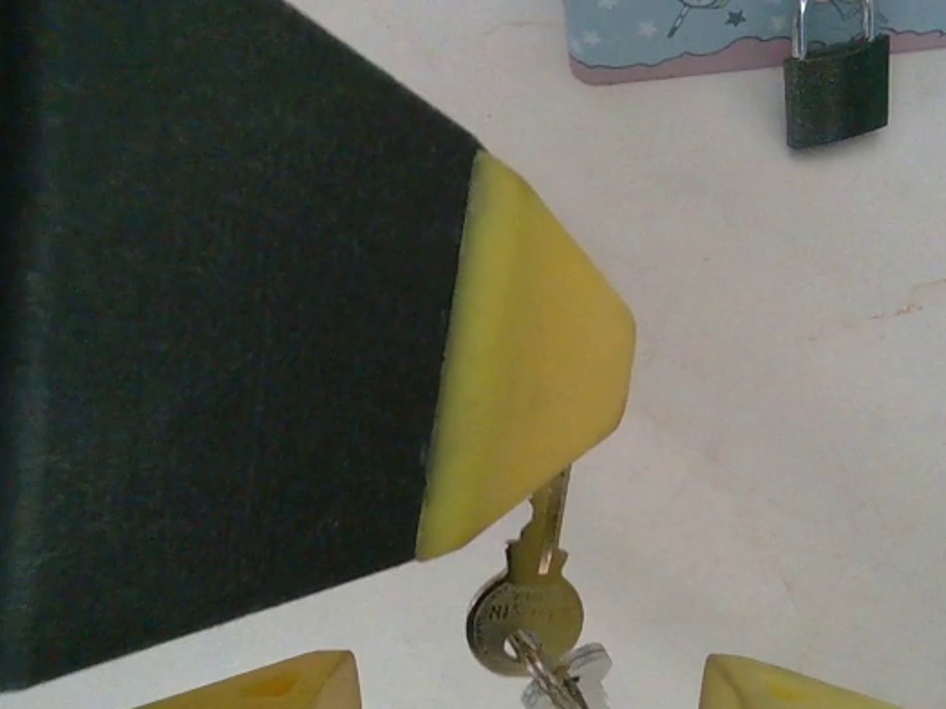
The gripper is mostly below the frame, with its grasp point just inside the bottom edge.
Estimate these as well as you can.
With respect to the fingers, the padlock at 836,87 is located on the right.
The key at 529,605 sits 1.1 cm from the gripper's fingertips.
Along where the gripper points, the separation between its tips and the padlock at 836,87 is 18.8 cm.
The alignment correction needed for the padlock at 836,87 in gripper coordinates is 10.0 cm to the right and 7.1 cm up.
